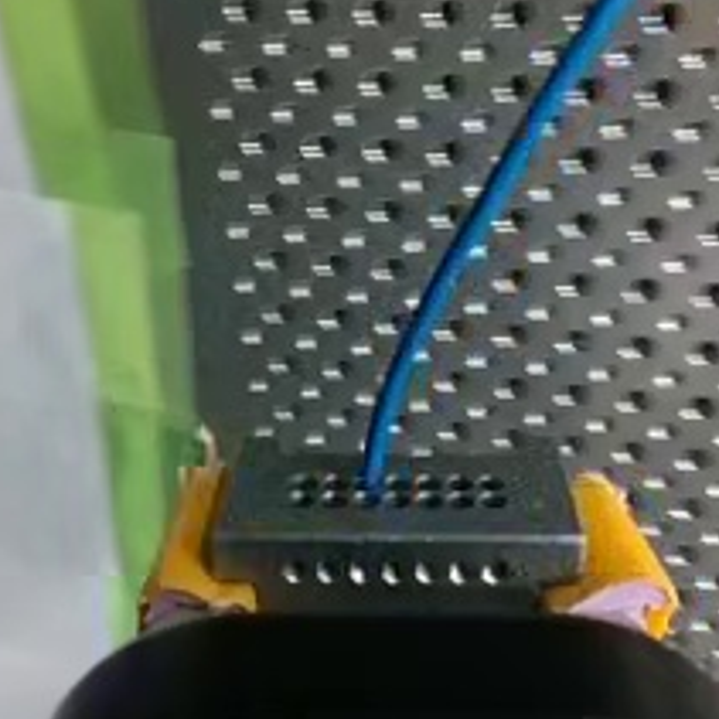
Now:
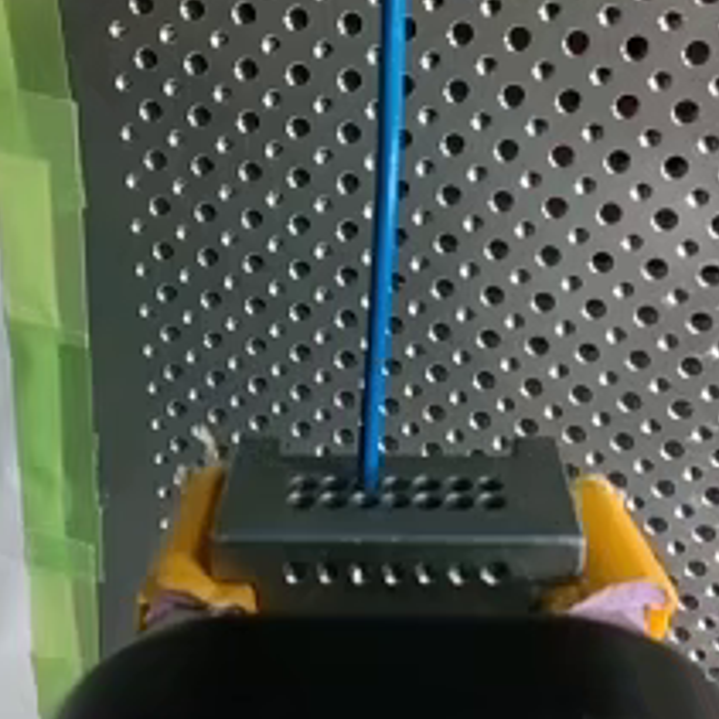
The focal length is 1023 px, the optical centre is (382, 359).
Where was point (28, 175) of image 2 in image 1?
[117, 231]
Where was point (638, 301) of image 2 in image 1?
out of view
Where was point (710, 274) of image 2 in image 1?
out of view
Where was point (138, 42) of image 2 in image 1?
[251, 61]
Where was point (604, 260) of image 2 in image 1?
out of view
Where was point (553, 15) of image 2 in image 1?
out of view
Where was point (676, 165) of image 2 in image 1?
out of view
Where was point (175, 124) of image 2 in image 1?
[299, 160]
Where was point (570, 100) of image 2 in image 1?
out of view
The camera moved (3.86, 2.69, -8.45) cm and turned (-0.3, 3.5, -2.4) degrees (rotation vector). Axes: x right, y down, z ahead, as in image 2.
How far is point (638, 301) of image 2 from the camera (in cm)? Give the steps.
In image 1: out of view, so can't triangulate
Depth ≈ 39.7 cm
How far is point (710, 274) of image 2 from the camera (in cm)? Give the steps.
In image 1: out of view, so can't triangulate
Depth ≈ 39.0 cm
